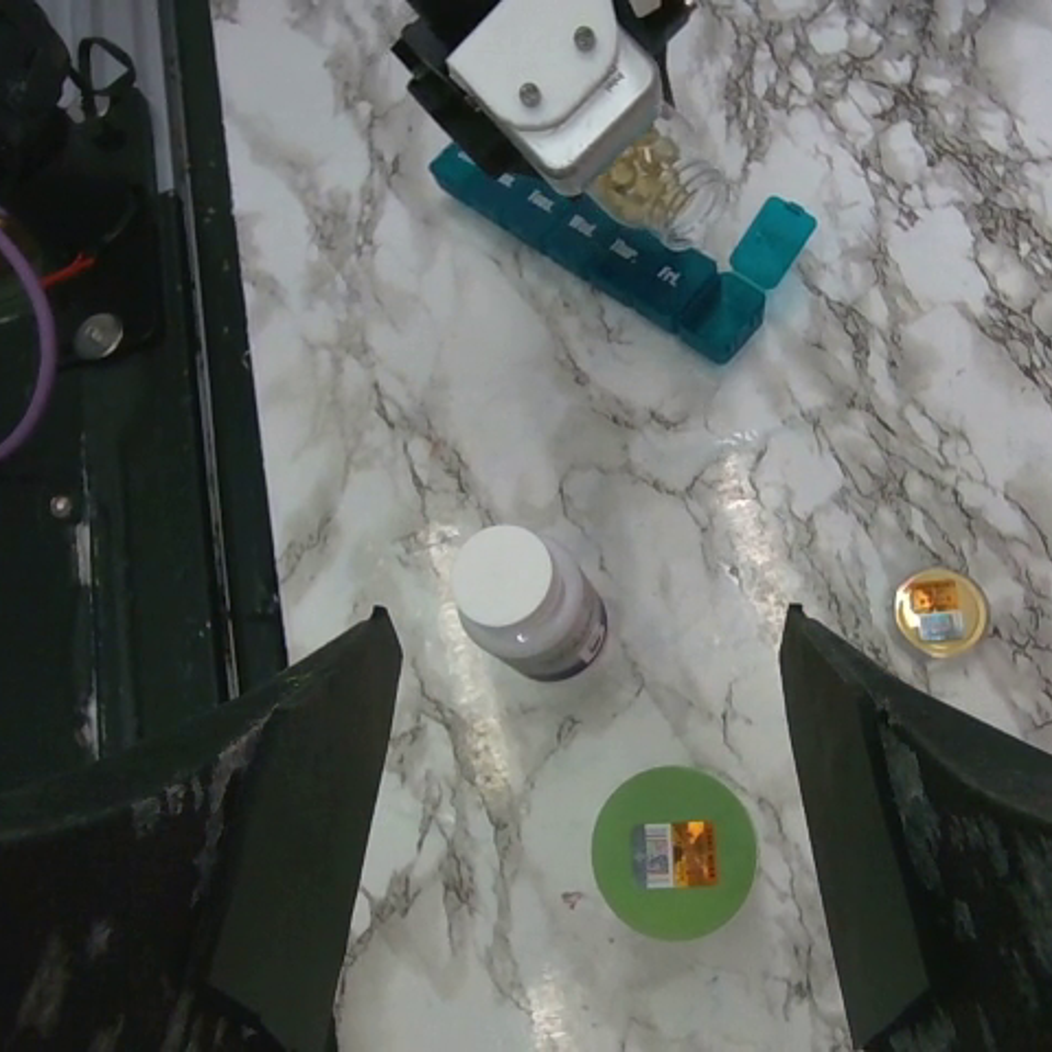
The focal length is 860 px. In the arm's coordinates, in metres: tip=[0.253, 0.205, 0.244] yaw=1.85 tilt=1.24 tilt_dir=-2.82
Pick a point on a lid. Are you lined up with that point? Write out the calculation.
Lid: at (500, 579)
Going straight down, the gripper lands at: (680, 772)
Offset right in the picture ≈ -0.057 m
Offset up in the picture ≈ 0.060 m
Picture right, in the arm's axes = (cos(yaw), sin(yaw)) = (cos(1.85), sin(1.85)) = (-0.276, 0.961)
Picture up, in the arm's axes = (-sin(yaw), cos(yaw)) = (-0.961, -0.276)
Move = offset right · picture right + offset up · picture up = -0.057 · (-0.276, 0.961) + 0.060 · (-0.961, -0.276) = (-0.042, -0.071) m
Goal = tip + move = (0.253, 0.205) + (-0.042, -0.071) = (0.211, 0.134) m
Length of the move = √((-0.042)² + (-0.071)²) = 0.082 m
Lined up (within 0.02 m)? 0.082 ≥ 0.02, so no
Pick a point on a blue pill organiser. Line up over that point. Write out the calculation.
Blue pill organiser: at (695, 301)
Going straight down, the gripper lands at: (680, 772)
Offset right in the picture ≈ 0.017 m
Offset up in the picture ≈ 0.215 m
Picture right, in the arm's axes = (cos(yaw), sin(yaw)) = (cos(1.85), sin(1.85)) = (-0.276, 0.961)
Picture up, in the arm's axes = (-sin(yaw), cos(yaw)) = (-0.961, -0.276)
Move = offset right · picture right + offset up · picture up = 0.017 · (-0.276, 0.961) + 0.215 · (-0.961, -0.276) = (-0.211, -0.043) m
Goal = tip + move = (0.253, 0.205) + (-0.211, -0.043) = (0.042, 0.162) m
Length of the move = √((-0.211)² + (-0.043)²) = 0.215 m
Lined up to begin with (within 0.02 m)? 0.215 ≥ 0.02, so no
